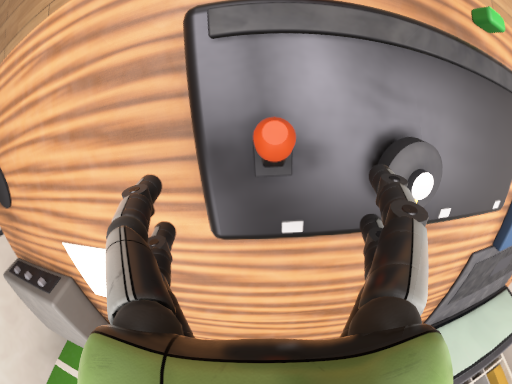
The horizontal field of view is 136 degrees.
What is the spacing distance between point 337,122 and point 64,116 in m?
0.45

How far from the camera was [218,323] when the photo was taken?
522 mm

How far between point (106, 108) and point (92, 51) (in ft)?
0.36

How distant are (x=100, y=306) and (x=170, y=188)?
0.64 metres

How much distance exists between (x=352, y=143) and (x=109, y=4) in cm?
41.5

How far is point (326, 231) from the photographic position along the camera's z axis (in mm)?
242

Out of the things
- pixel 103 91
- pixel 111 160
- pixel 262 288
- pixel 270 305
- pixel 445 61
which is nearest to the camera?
pixel 445 61

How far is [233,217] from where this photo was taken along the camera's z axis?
23.6 cm

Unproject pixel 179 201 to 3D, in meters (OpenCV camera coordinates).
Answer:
(-0.128, 0.016, 0.345)

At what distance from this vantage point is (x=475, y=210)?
0.732ft

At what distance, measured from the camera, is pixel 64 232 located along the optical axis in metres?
0.41

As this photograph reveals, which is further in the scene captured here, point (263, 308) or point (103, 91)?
point (263, 308)

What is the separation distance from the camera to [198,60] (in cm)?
16.4

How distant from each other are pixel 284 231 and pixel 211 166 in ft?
0.35

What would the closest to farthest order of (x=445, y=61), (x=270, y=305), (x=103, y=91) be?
(x=445, y=61)
(x=103, y=91)
(x=270, y=305)

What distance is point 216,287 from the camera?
17.43 inches

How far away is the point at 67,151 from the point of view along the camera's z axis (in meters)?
0.31

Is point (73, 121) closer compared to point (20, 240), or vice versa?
point (73, 121)

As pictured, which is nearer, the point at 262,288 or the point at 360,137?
the point at 360,137

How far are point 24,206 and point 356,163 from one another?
832 millimetres

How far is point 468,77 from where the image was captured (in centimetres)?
14.2

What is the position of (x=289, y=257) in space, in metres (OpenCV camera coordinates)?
(0.064, 0.124, 0.393)

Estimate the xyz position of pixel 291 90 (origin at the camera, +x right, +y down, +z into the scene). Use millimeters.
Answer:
(31, -90, 175)
